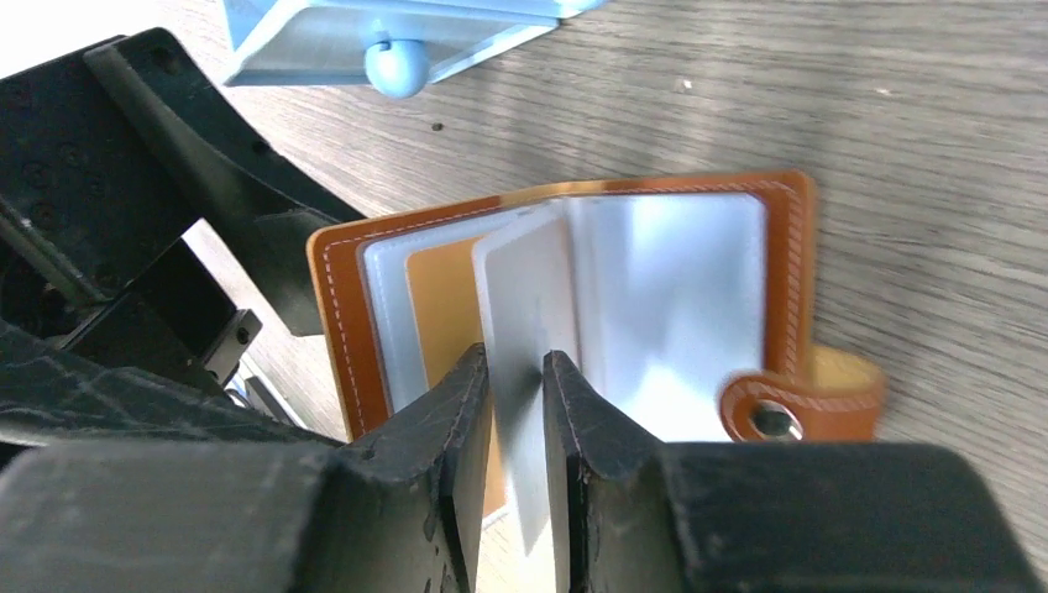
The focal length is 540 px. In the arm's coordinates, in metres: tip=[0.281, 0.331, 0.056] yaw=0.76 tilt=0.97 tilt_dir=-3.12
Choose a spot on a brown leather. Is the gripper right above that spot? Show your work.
Brown leather: at (441, 281)
Going straight down, the gripper lands at: (583, 334)
Offset right in the image: about -0.006 m
Offset up in the image: about 0.024 m
Image right, in the arm's axes = (cos(yaw), sin(yaw)) = (cos(0.76), sin(0.76)) = (0.725, 0.689)
Image up, in the arm's axes = (-sin(yaw), cos(yaw)) = (-0.689, 0.725)
Move = offset right * image right + offset up * image up = -0.006 * (0.725, 0.689) + 0.024 * (-0.689, 0.725) = (-0.021, 0.013) m
Goal = tip + move = (0.281, 0.331) + (-0.021, 0.013) = (0.260, 0.344) m
Length of the move = sqrt((-0.021)^2 + 0.013^2) = 0.025 m
Lined up (within 0.02 m)? 0.025 >= 0.02, so no
